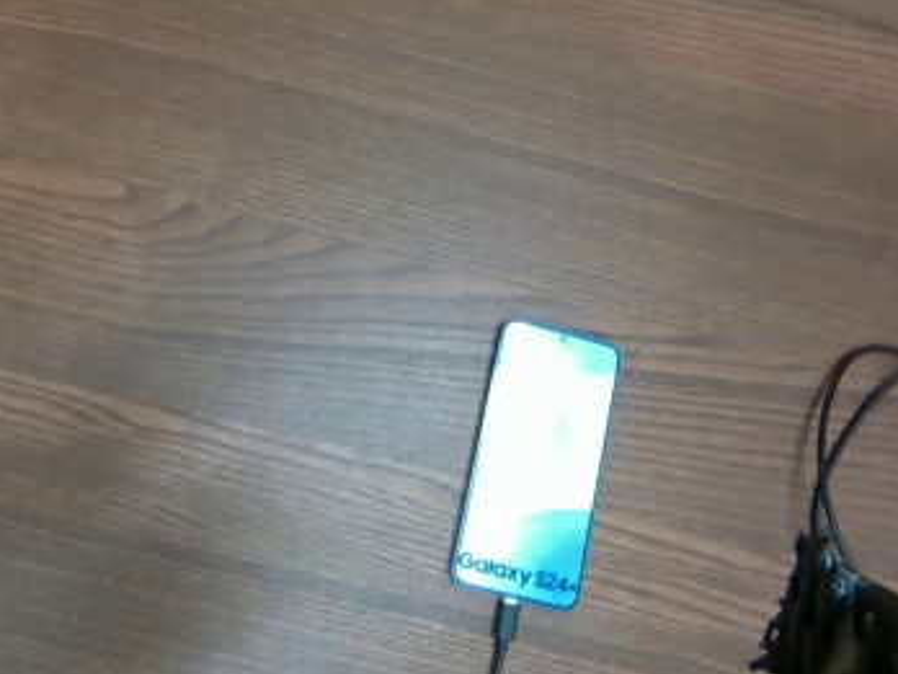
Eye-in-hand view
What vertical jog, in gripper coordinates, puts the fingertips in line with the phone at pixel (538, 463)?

22.2 cm down

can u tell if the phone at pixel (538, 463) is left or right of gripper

Right

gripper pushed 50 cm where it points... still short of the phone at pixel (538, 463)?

No

